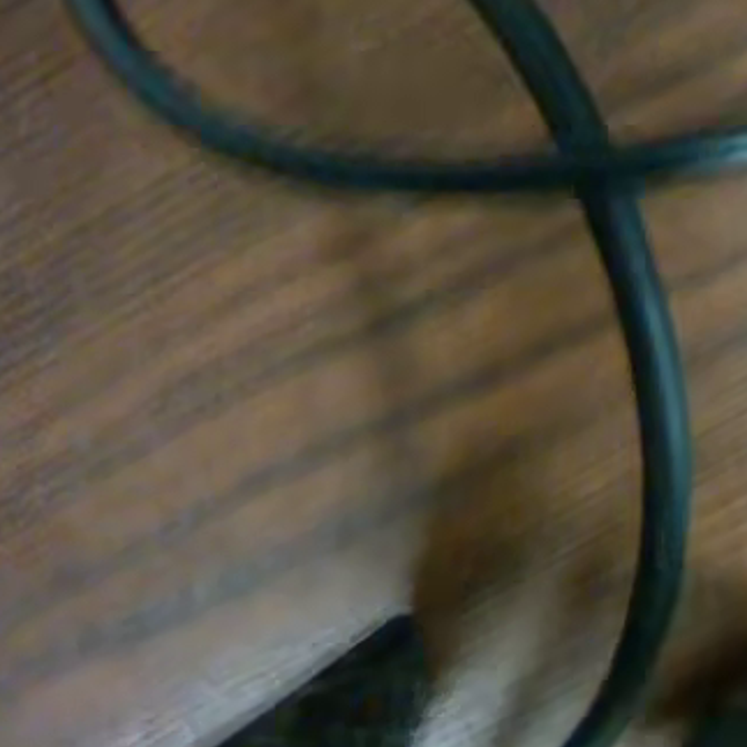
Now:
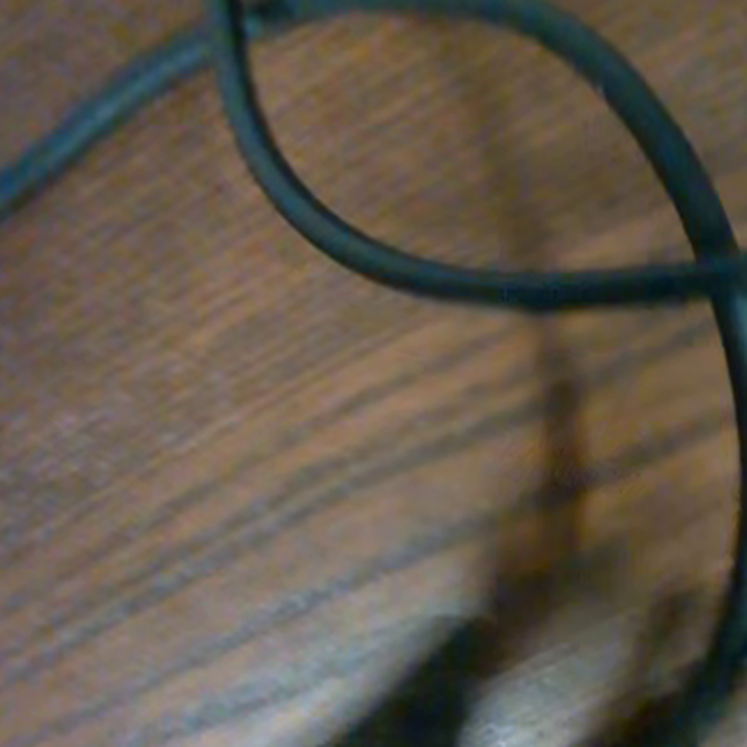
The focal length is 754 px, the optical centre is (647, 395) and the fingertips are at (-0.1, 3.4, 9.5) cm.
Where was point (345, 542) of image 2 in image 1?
[232, 452]
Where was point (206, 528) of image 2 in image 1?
[77, 443]
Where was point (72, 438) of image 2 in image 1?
out of view
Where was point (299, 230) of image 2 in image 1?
[159, 115]
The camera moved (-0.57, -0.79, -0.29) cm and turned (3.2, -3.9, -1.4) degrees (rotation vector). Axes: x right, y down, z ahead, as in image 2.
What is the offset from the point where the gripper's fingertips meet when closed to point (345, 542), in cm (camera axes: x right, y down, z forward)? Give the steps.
Same point in image 1: (232, 452)
Lens distortion: small
Corrected for the turn = (232, 452) rotated by (-3.2, 3.9, 1.4) degrees = (293, 483)
Shift in y = 483 − 542 = -59 px
Pixels from centre = 483 − 395 = 88 px
Depth = (focal length × move down − pixels from centre × move ahead) ÷ shift = (754 × (-0.79) − 88 × (-0.29)) ÷ (-59) = (-595.66 − (-25.52)) ÷ (-59) = -570.14 ÷ (-59) = 9.7 cm
Right of the camera = (x − centre x) × depth ÷ focal length = (345 − 647) × 9.7 ÷ 754 = -3.9 cm
Down from the camera = (y − centre y) × depth ÷ focal length = (542 − 395) × 9.7 ÷ 754 = 1.9 cm
From the fingertips = (right, down, depth) − fingertips = (-3.9, 1.9, 9.7) − (-0.1, 3.4, 9.5) = (-3.8, -1.5, 0.2) cm
Between the fingers? maybe
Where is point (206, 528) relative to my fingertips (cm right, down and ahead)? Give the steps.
Same point in image 1: (77, 443)
Lens distortion: small
Corrected for the turn = (77, 443) rotated by (-3.2, 3.9, 1.4) degrees = (150, 469)
Shift in y = 469 − 528 = -59 px
Pixels from centre = 469 − 395 = 74 px
Depth = (focal length × move down − pixels from centre × move ahead) ÷ shift = (754 × (-0.79) − 74 × (-0.29)) ÷ (-59) = (-595.66 − (-21.46)) ÷ (-59) = -574.2 ÷ (-59) = 9.7 cm
Right of the camera = (x − centre x) × depth ÷ focal length = (206 − 647) × 9.7 ÷ 754 = -5.7 cm
Down from the camera = (y − centre y) × depth ÷ focal length = (528 − 395) × 9.7 ÷ 754 = 1.7 cm
From the fingertips = (right, down, depth) − fingertips = (-5.7, 1.7, 9.7) − (-0.1, 3.4, 9.5) = (-5.6, -1.7, 0.2) cm
Between the fingers? no
